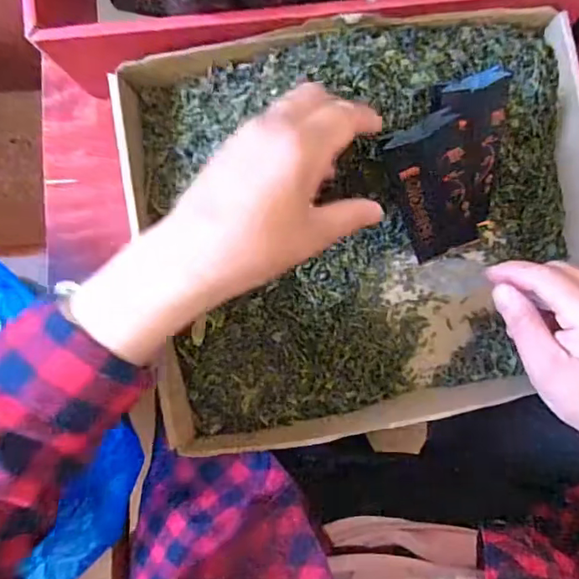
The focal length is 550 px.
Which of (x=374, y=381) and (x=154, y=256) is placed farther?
(x=374, y=381)

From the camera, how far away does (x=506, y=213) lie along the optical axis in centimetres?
43.4

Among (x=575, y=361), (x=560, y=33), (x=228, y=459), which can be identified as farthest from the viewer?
(x=228, y=459)

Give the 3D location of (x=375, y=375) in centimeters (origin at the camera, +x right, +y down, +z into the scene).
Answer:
(7.0, 6.8, 42.0)

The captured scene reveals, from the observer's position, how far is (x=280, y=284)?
17.06 inches

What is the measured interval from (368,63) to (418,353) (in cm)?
22.5

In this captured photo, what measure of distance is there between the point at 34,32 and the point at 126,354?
244 millimetres

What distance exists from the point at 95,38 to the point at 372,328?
0.288m

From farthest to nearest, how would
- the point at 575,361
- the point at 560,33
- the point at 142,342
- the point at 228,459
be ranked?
1. the point at 228,459
2. the point at 560,33
3. the point at 575,361
4. the point at 142,342

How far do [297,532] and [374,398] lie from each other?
0.125 meters

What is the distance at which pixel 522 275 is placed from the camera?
33.8 centimetres

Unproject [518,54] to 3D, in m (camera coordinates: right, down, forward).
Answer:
(0.168, -0.171, 0.380)

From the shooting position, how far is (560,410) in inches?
12.78

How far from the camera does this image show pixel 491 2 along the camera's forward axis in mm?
371

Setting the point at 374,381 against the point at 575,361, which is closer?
the point at 575,361

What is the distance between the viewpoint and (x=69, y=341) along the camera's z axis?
0.272 metres

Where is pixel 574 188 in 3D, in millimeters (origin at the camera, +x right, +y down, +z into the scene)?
(217, -77, 390)

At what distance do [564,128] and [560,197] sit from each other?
0.053 metres

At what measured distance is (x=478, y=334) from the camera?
43.4 centimetres

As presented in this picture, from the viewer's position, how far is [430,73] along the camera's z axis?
14.10 inches

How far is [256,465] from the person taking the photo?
1.673ft

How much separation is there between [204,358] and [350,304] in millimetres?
121
